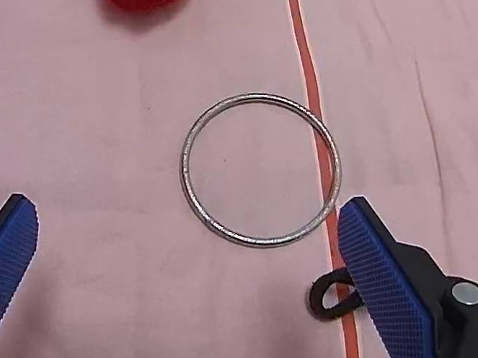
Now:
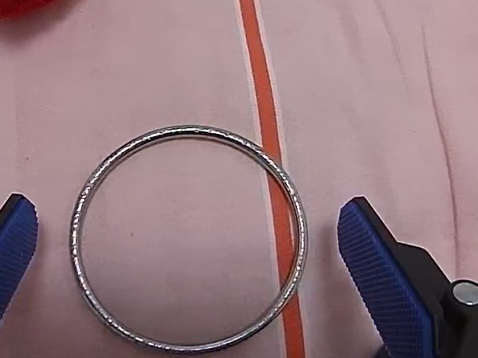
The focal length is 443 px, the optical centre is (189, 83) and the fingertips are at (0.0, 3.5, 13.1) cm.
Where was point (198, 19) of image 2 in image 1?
[266, 27]
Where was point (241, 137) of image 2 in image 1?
[296, 103]
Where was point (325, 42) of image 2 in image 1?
[349, 49]
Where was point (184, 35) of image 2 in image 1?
[257, 37]
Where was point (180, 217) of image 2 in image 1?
[257, 151]
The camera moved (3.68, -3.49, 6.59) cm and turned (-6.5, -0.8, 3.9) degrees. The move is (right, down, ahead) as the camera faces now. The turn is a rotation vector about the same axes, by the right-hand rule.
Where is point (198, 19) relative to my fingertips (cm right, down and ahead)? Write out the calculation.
In image 1: (266, 27)
Lens distortion: small
Corrected for the turn = (266, 27) rotated by (6.5, 0.8, -3.9) degrees = (268, -31)
Parallax in x = 268 - 198 = 70 px
Pixels from centre = 268 - 189 = 79 px
Depth = (focal length * move right - pixels from centre * move ahead) / parallax = (443 * 3.68 - 79 * 6.59) / 70 = (1630.24 - 520.61) / 70 = 1109.63 / 70 = 15.9 cm
Right of the camera = (x - centre x) * depth / focal length = (198 - 189) * 15.9 / 443 = 0.3 cm
Down from the camera = (y - centre y) * depth / focal length = (19 - 83) * 15.9 / 443 = -2.3 cm
From the fingertips = (right, down, depth) - fingertips = (0.3, -2.3, 15.9) - (0.0, 3.5, 13.1) = (0.3, -5.8, 2.8) cm
Would the fingertips close on that exact spot? no
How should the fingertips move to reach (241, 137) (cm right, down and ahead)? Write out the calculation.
In image 1: (296, 103)
Lens distortion: small
Corrected for the turn = (296, 103) rotated by (6.5, 0.8, -3.9) degrees = (302, 45)
Parallax in y = 45 - 137 = -92 px
Pixels from centre = 45 - 83 = -38 px
Depth = (focal length * move down - pixels from centre * move ahead) / parallax = (443 * (-3.49) - (-38) * 6.59) / (-92) = (-1546.07 - (-250.42)) / (-92) = -1295.65 / (-92) = 14.1 cm
Right of the camera = (x - centre x) * depth / focal length = (241 - 189) * 14.1 / 443 = 1.7 cm
Down from the camera = (y - centre y) * depth / focal length = (137 - 83) * 14.1 / 443 = 1.7 cm
From the fingertips = (right, down, depth) - fingertips = (1.7, 1.7, 14.1) - (0.0, 3.5, 13.1) = (1.7, -1.8, 1.0) cm
Would the fingertips close on that exact spot? maybe
